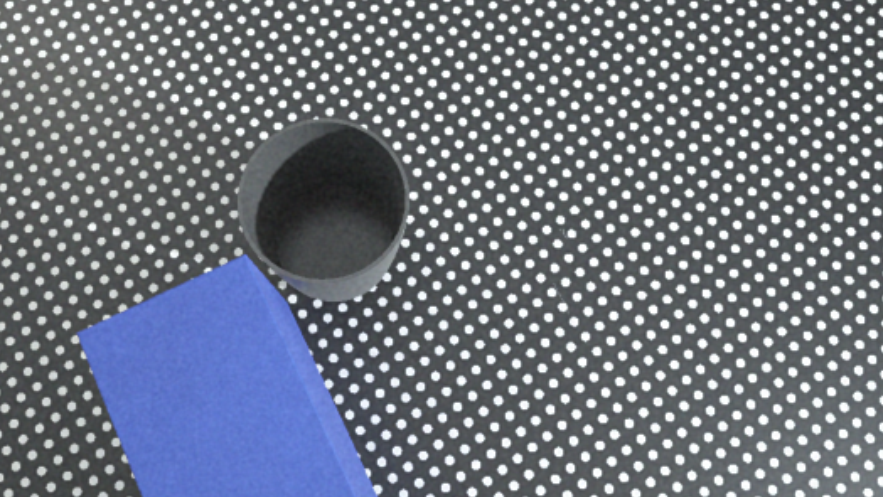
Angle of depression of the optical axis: 76 degrees
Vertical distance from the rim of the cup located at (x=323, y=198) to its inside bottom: 7.8 cm
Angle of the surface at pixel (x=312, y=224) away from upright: 90 degrees
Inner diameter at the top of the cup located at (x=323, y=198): 7.4 cm
